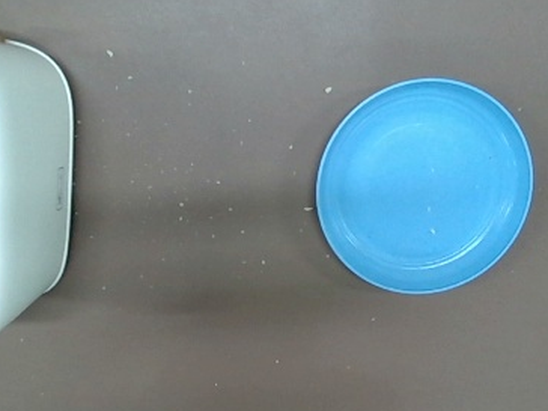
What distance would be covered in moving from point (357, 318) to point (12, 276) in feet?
1.06

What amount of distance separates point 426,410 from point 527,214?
0.748 ft

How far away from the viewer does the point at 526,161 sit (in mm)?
529

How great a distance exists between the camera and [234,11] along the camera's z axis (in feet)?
1.71

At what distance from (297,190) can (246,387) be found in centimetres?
21.3

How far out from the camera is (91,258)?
1.846ft

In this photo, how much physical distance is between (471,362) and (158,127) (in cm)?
39.2

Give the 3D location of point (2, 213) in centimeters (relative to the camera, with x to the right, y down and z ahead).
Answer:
(-18.6, 0.5, 40.0)

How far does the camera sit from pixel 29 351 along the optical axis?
0.58 metres

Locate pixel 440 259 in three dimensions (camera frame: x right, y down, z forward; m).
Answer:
(0.161, 0.053, 0.561)

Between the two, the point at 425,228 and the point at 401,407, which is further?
the point at 401,407

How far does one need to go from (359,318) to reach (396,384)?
0.283ft

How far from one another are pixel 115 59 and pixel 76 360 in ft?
0.98

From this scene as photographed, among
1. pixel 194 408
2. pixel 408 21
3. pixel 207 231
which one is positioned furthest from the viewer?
pixel 194 408

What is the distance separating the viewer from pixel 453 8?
52.3cm

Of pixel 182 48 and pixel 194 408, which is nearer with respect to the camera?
pixel 182 48

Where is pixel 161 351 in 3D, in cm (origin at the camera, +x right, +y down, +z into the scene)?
(-11.4, 14.8, 58.5)

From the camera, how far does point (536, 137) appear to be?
0.55m

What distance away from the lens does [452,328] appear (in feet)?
1.92

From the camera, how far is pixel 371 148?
0.54m

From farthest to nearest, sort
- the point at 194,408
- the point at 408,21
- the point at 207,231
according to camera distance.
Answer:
the point at 194,408
the point at 207,231
the point at 408,21

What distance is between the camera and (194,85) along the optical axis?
1.745 feet
